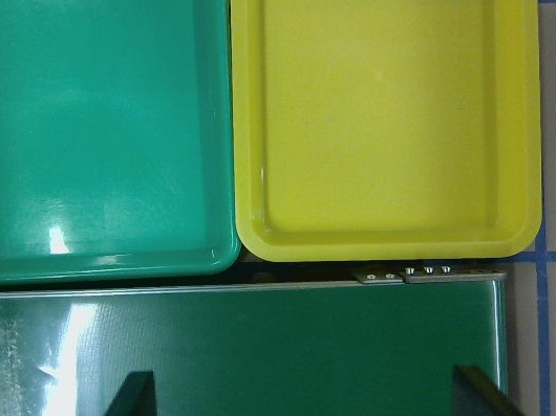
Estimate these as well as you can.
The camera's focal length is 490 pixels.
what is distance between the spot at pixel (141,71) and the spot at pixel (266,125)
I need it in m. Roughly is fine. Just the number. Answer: 0.13
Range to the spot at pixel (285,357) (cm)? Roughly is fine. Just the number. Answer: 38
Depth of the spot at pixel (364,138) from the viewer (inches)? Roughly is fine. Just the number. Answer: 18
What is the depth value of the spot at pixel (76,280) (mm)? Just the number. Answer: 426
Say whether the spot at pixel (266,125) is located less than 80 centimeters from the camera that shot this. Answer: Yes
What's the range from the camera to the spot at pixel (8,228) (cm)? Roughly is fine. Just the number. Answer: 45
